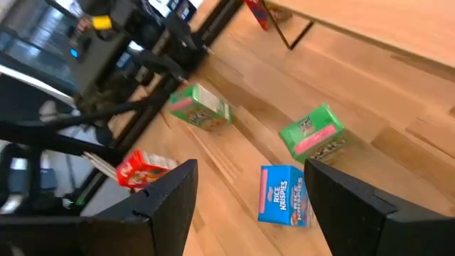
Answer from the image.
1. How much should the hand move up or down, in its own frame, to line up with the blue box at 284,193? (in cm)
down by 11.4 centimetres
2. How far away from the viewer does the green box at 313,135 sit? (in cm)
about 28.1 centimetres
3. To get my fingers lined up with the green box at 313,135, which way and how far do I move sideways? (in cm)
right by 8.9 centimetres
4. Looking down the gripper's axis, how far ahead of the tips is the blue box at 284,193? (in cm)
about 13.5 centimetres
5. Could you work out how far sideways the hand has to go to line up with the blue box at 284,193? (in cm)
right by 5.3 centimetres
